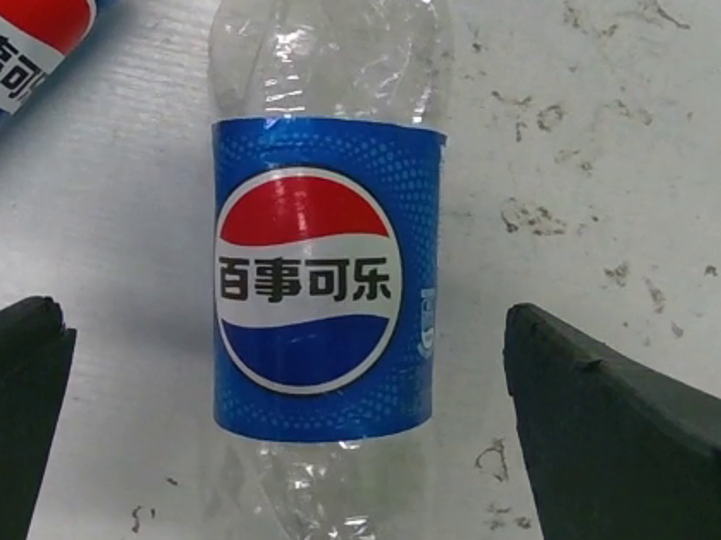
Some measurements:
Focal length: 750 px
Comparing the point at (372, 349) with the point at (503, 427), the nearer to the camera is the point at (372, 349).
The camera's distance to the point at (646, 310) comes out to 0.252 m.
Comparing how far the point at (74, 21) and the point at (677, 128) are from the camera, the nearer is the point at (74, 21).
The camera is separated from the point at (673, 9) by 0.236 m.
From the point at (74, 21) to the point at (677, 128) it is 0.185 m.
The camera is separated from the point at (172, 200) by 0.216 m.
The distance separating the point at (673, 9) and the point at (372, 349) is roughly 0.150 m.
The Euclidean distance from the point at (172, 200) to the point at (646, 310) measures 0.157 m.
